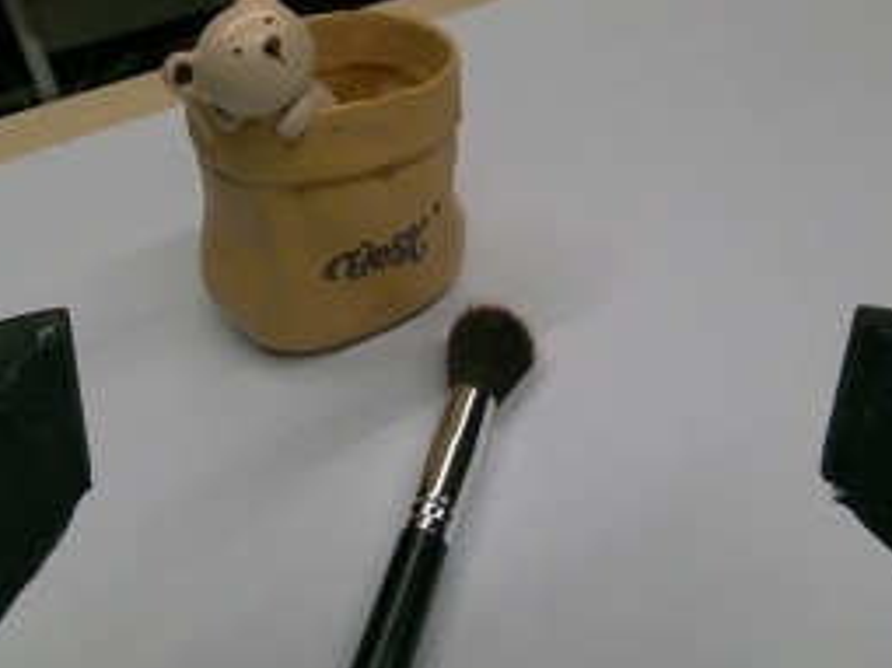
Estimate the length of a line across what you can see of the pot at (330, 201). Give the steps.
Physical span ≈ 7.1 cm
Opposite edges: (199, 162), (458, 157)
Span in pixels = √((458 - 199)² + (162 - 157)²) = 259 px
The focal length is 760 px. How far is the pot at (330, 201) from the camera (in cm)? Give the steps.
Depth = focal length · physical span / span in pixels = 760 · 7.1 / 259 = 20.8 cm
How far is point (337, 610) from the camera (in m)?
0.167
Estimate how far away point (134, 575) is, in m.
0.177
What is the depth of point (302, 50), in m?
0.174
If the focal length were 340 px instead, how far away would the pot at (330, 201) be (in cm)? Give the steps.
Depth = focal length · physical span / span in pixels = 340 · 7.1 / 259 = 9.3 cm
